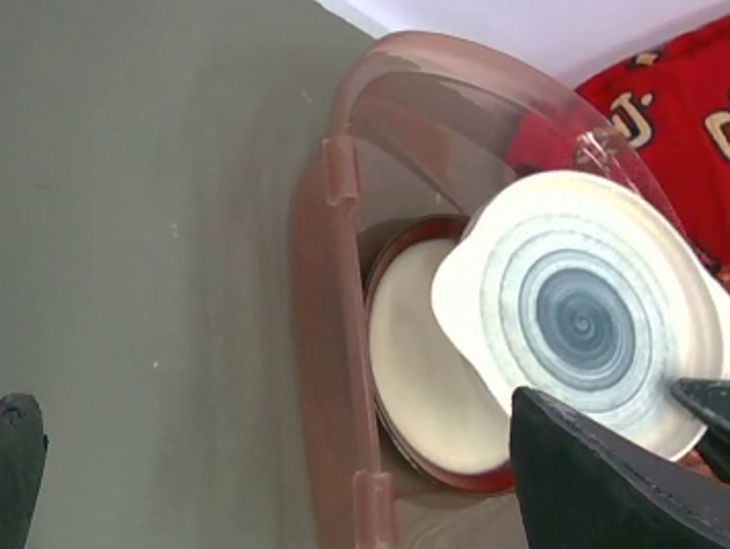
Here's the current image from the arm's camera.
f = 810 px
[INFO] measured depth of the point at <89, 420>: 41.1 centimetres
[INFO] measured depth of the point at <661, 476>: 10.3 centimetres
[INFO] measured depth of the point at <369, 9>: 67.0 centimetres
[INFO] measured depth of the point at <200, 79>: 53.3 centimetres
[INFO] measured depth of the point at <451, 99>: 59.0 centimetres
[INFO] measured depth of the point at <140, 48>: 50.9 centimetres
